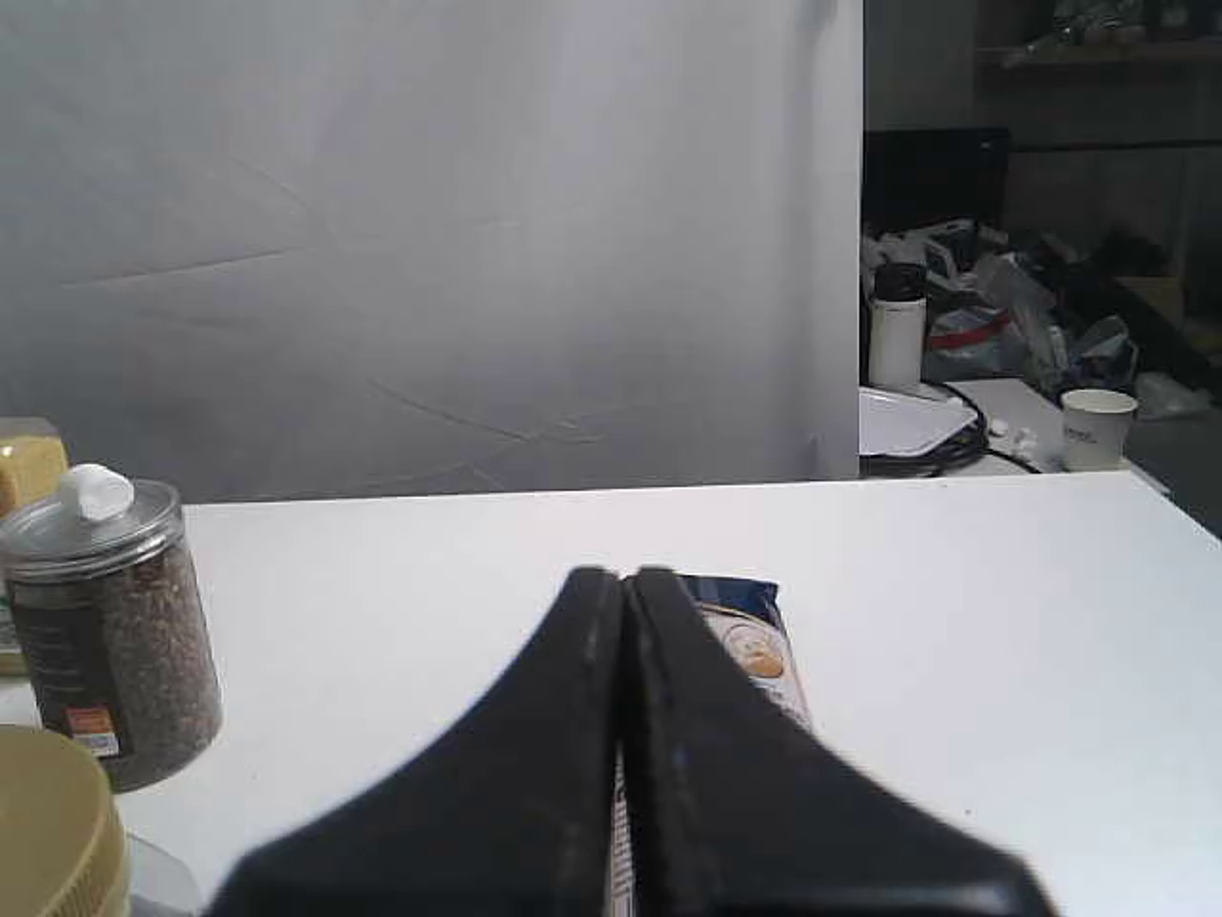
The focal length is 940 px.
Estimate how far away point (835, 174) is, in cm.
86.1
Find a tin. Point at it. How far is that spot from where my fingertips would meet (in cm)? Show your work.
Where the fingertips would meet: at (622, 684), depth ≈ 12.0 cm
Tin: at (149, 660), depth ≈ 41.8 cm
Forward = object depth − fingertip depth = 41.8 − 12.0 = 29.8 cm
Right of the fingertips ≈ -20.4 cm
Down from the fingertips ≈ 7.2 cm
Distance = √(forward² + right² + down²) = √(29.8² + (-20.4)² + 7.2²) = 36.8 cm
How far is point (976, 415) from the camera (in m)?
1.22
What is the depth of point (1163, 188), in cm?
313.1
